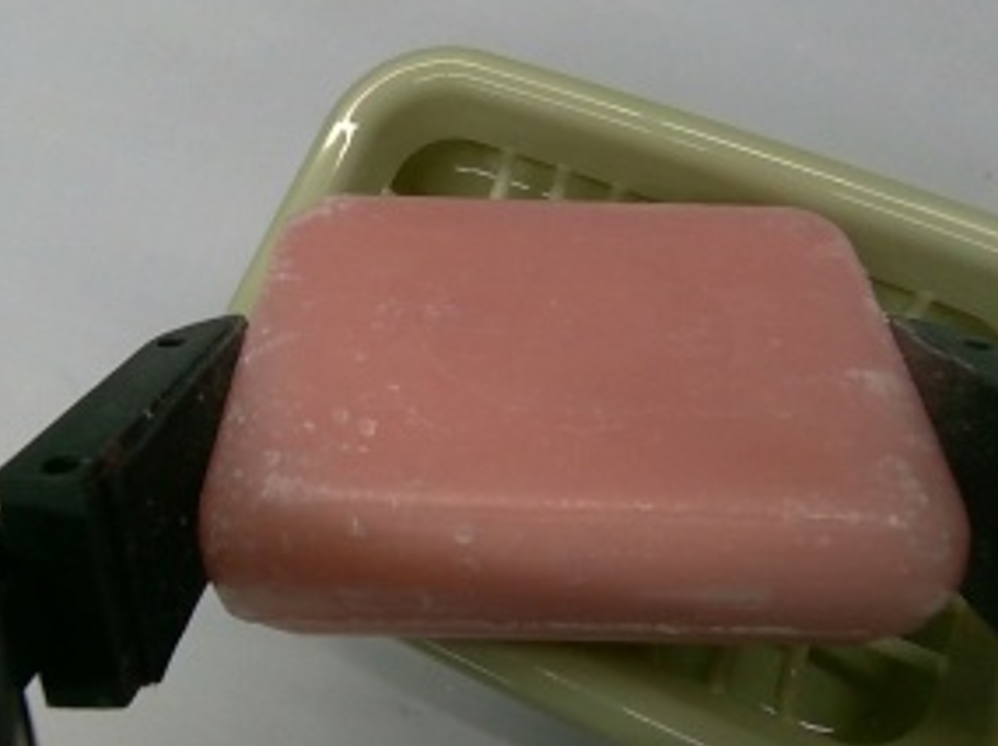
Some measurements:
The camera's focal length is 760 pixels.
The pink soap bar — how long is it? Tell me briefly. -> It comes to about 2.7 in.
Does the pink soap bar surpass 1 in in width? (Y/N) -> Y
